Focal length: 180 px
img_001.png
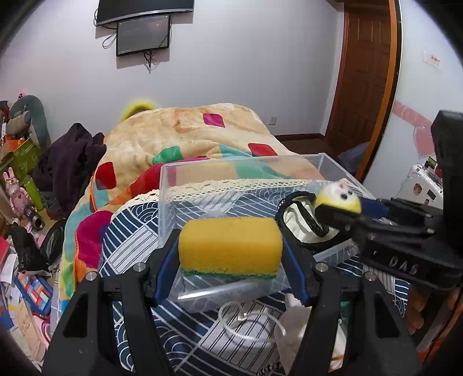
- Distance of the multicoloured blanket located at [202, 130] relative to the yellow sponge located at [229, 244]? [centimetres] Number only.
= 54.2
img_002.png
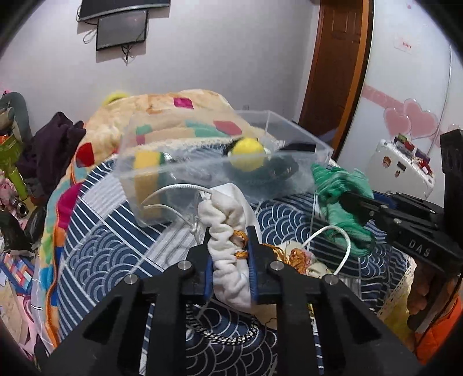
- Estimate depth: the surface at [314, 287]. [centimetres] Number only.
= 6.5
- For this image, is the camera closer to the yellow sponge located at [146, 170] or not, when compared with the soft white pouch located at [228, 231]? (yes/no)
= no
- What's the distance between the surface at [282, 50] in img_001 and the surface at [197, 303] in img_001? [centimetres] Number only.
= 184.4
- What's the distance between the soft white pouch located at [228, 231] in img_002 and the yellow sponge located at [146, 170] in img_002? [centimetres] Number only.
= 8.2
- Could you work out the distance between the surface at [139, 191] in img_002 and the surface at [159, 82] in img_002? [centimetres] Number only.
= 144.3
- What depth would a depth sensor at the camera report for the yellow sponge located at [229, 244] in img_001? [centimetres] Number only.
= 9.2
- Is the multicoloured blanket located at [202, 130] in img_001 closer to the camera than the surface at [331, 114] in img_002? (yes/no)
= yes
